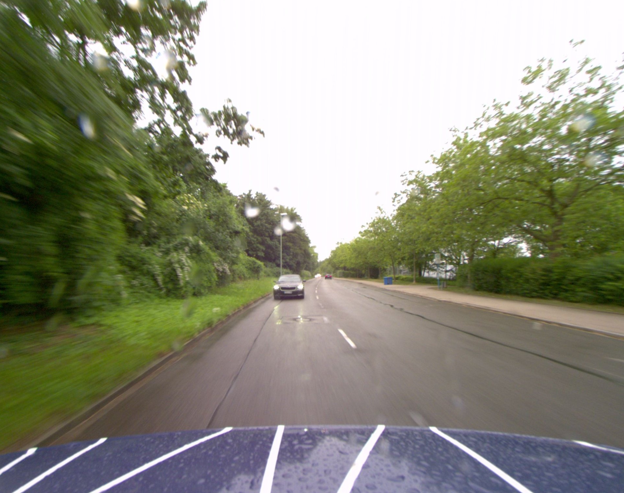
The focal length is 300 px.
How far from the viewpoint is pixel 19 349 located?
4299 mm

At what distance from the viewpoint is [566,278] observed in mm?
15770

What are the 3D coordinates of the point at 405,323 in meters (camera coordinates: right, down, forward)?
(3.13, 2.66, 10.31)

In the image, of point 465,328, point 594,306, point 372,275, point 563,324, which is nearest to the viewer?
point 465,328

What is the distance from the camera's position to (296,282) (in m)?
20.8

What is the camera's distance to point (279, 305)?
15098 mm

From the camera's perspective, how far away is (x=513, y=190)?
21.7 m

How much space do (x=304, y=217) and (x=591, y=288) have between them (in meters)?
52.3

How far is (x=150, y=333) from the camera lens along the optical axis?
19.6ft

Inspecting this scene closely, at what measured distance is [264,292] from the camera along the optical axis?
66.4 ft

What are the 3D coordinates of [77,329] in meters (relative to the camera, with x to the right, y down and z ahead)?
(-4.85, 1.69, 5.49)

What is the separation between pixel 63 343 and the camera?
493 cm

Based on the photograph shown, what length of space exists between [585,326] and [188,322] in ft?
41.5

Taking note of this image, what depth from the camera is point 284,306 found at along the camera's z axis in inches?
580

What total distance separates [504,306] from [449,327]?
851 centimetres

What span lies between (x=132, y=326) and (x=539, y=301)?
65.0 feet

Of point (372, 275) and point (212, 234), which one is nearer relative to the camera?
point (212, 234)

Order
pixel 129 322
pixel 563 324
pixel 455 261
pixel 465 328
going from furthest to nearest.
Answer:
pixel 455 261 → pixel 563 324 → pixel 465 328 → pixel 129 322

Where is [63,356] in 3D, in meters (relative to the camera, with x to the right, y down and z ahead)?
(-4.00, 1.75, 4.21)

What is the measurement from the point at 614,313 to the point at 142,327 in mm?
17252

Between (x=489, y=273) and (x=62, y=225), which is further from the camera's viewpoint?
(x=489, y=273)

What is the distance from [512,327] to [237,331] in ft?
29.6

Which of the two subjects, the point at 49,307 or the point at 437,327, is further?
the point at 437,327
